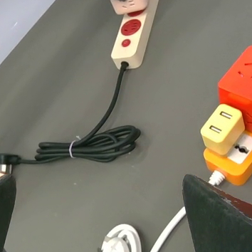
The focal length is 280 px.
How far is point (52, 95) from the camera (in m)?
0.530
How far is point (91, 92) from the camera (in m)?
0.485
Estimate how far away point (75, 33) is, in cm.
58.9
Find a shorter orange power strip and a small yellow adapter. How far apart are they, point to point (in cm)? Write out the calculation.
Shorter orange power strip: at (241, 161), depth ≈ 29.4 cm
Small yellow adapter: at (222, 127), depth ≈ 27.4 cm
Gap across the image ≈ 4.6 cm
Depth gap = 29.4 - 27.4 = 2.0 cm
Distance = √(gap across the image² + depth gap²) = √(4.6² + 2.0²) = 5.0 cm
